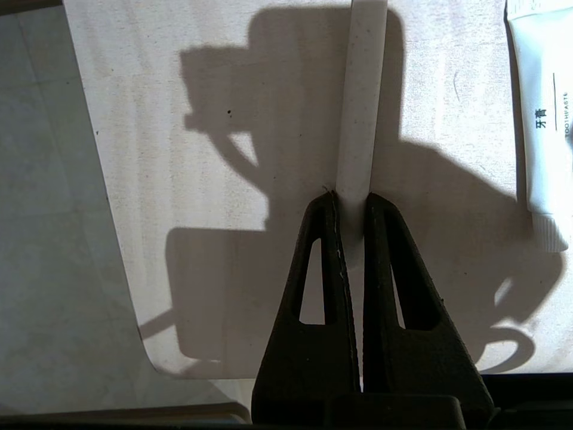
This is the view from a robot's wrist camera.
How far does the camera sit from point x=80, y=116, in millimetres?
907 millimetres

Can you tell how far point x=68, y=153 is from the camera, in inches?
37.3 inches

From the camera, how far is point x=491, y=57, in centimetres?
11.6 centimetres

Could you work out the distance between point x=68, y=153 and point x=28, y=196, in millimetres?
177 millimetres

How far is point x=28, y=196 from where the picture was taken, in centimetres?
101.5 centimetres

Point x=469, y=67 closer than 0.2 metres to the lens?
Yes

